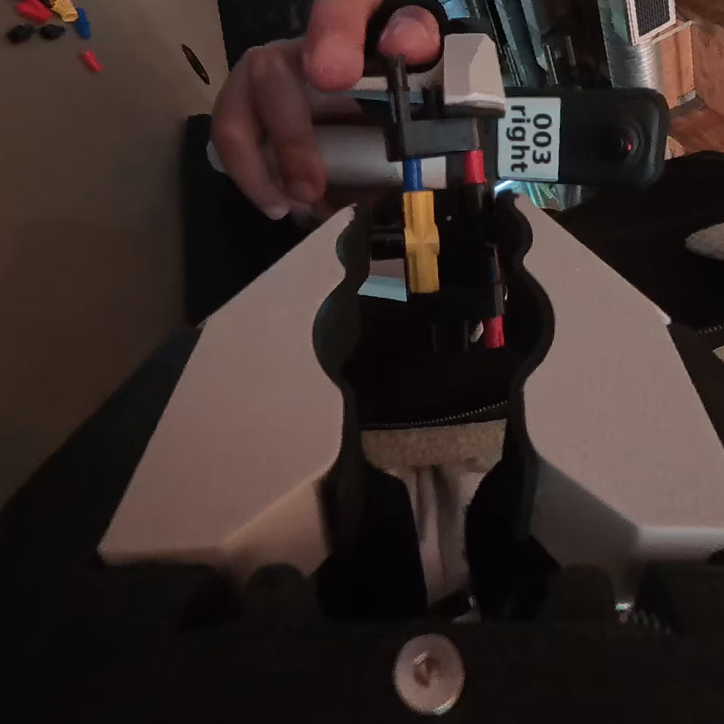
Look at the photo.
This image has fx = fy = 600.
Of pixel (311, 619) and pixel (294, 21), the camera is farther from pixel (294, 21).
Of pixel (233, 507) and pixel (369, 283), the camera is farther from pixel (369, 283).
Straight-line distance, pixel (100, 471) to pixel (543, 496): 0.053 metres.
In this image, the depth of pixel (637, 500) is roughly 0.068 metres.
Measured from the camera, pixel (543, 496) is 0.072 metres away.
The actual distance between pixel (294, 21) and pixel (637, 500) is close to 1.292 metres.
